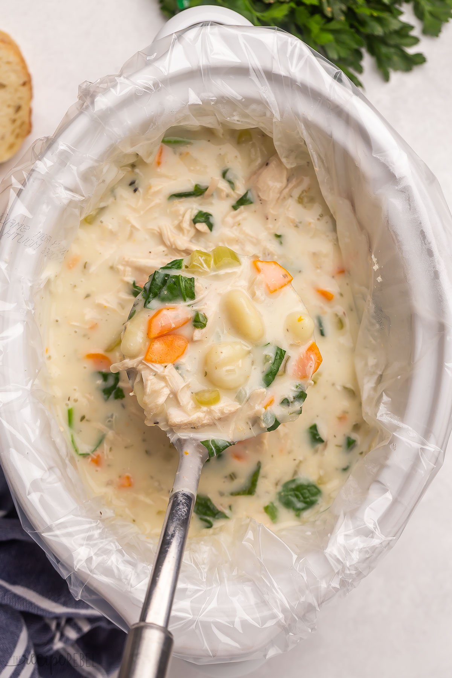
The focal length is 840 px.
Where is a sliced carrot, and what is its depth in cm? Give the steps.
Location: (167, 321)
Edge pixels: (148, 331), (188, 310)
Size in pixels = sqrt((188 - 148)^2 + (331 - 310)^2) = 45 px
True size: about 2.1 cm
Depth = focal length * true size / size in pixels = 840 * 2.1 / 45 = 39.2 cm
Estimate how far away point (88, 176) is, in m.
0.416
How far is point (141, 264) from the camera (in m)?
0.439
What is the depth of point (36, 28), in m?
0.509
